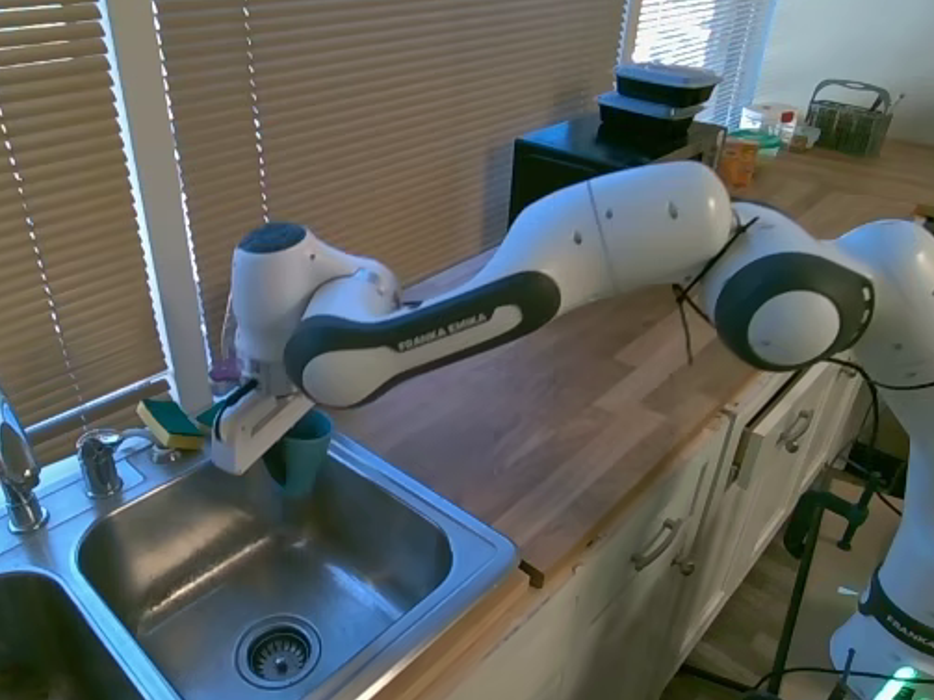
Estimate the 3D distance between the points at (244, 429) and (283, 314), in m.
0.14
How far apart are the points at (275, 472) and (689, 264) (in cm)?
54.3
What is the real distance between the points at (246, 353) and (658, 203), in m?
0.44
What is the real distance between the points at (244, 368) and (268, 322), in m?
0.08
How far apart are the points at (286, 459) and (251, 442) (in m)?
0.12
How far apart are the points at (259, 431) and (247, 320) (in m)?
0.14
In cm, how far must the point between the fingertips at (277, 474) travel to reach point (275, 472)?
1.8
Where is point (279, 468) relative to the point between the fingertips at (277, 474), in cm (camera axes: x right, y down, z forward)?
0.6, -1.2, -2.8
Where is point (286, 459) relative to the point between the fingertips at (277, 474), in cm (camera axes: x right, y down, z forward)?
1.4, -2.2, -1.9
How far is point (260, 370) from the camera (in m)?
0.81
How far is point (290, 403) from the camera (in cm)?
88.3
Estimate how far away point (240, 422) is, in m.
0.80
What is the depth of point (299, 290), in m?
0.76
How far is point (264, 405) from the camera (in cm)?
82.9
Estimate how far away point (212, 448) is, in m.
0.83
